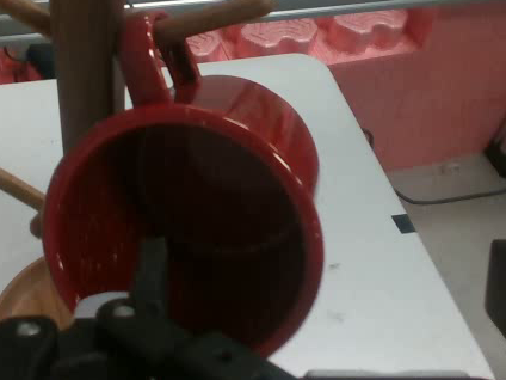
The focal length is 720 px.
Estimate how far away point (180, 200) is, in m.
0.340
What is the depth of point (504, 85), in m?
1.283
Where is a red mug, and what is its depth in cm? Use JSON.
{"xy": [207, 166], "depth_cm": 33.3}
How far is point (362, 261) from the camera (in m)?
0.544
